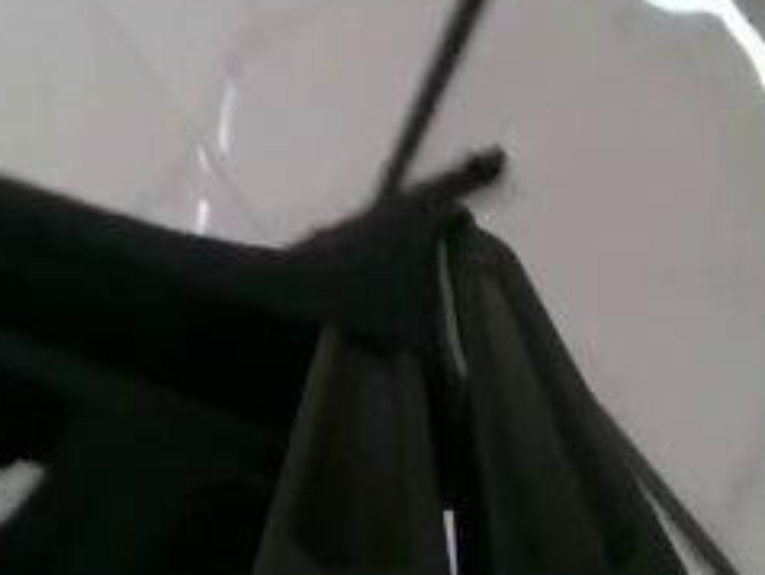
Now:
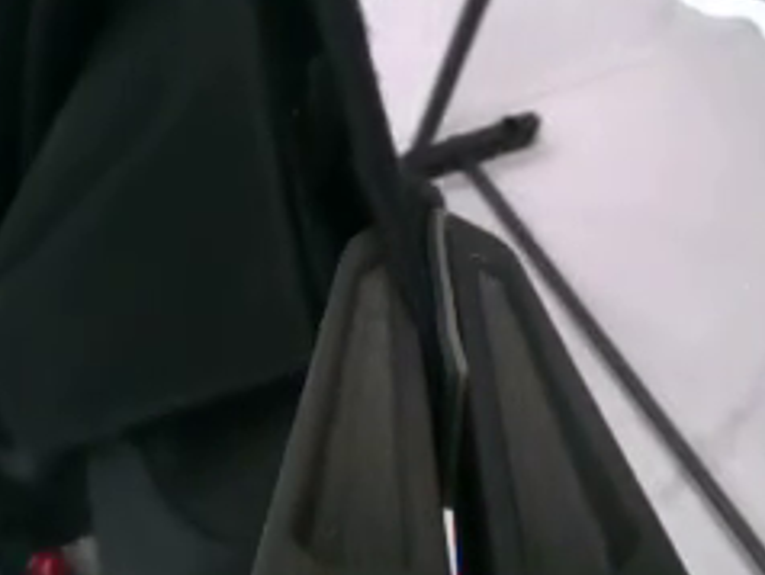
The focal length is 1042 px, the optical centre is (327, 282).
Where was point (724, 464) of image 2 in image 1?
[734, 541]
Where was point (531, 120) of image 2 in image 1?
[496, 157]
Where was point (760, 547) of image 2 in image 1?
out of view
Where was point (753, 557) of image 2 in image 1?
out of view
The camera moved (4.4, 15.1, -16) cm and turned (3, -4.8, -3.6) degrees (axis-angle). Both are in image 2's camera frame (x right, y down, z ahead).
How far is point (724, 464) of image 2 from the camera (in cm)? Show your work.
Match in image 1: (734, 541)
Lens distortion: small
With the camera's turn undone = (734, 541) rotated by (-3, 4.8, 3.6) degrees = (826, 640)
Shift in y = 640 − 464 = 176 px
Pixels from centre = 640 − 282 = 358 px
Depth = (focal length × move down − pixels from centre × move ahead) ÷ shift = (1042 × 15.1 − 358 × (-16)) ÷ 176 = (15734.2 − (-5728)) ÷ 176 = 21462.2 ÷ 176 = 121.9 cm
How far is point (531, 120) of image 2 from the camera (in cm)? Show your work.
Match in image 1: (496, 157)
Lens distortion: small
With the camera's turn undone = (496, 157) rotated by (-3, 4.8, 3.6) degrees = (592, 224)
Shift in y = 224 − 120 = 104 px
Pixels from centre = 224 − 282 = -58 px
Depth = (focal length × move down − pixels from centre × move ahead) ÷ shift = (1042 × 15.1 − (-58) × (-16)) ÷ 104 = (15734.2 − 928) ÷ 104 = 14806.2 ÷ 104 = 142.4 cm
